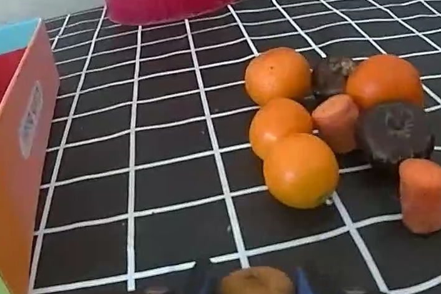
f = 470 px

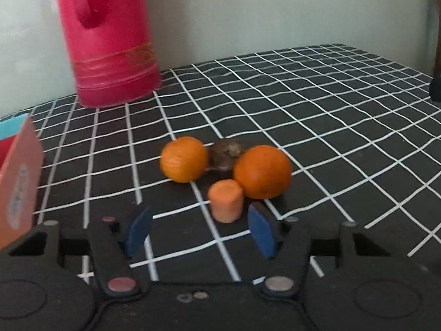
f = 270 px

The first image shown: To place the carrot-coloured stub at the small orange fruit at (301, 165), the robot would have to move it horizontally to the left in the image.
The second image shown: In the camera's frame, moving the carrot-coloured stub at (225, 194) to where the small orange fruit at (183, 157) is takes 1.2in left, 0.9in up and 1.3in forward.
